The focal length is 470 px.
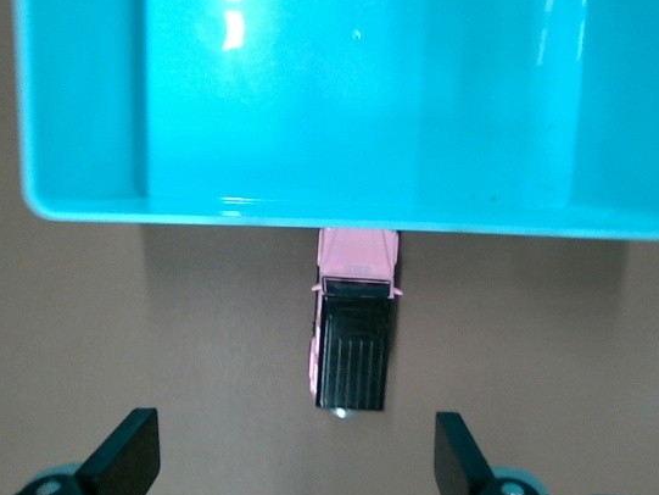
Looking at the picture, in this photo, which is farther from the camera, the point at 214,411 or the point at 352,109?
the point at 214,411

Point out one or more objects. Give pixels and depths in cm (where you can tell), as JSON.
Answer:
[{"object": "bin wall", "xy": [353, 213]}, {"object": "jeep", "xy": [353, 339], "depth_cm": 31.1}]

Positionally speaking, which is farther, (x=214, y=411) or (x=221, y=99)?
(x=214, y=411)

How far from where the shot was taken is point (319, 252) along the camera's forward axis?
0.308 meters

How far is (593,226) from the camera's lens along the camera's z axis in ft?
0.793

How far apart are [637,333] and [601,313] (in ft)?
0.096

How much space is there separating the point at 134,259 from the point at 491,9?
0.927 ft

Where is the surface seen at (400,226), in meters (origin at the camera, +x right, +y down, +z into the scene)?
(0.035, -0.010, 0.231)

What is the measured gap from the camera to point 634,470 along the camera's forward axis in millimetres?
326

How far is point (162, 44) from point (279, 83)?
0.079m

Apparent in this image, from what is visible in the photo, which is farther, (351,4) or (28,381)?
(28,381)

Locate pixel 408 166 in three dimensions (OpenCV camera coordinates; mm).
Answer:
(52, -53, 308)

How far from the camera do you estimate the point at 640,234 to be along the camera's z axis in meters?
0.231

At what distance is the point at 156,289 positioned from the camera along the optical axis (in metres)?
0.316

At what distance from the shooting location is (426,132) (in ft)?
1.003

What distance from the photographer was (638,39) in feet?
0.854

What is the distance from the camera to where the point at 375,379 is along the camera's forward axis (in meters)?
0.314

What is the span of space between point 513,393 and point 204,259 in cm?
22.9
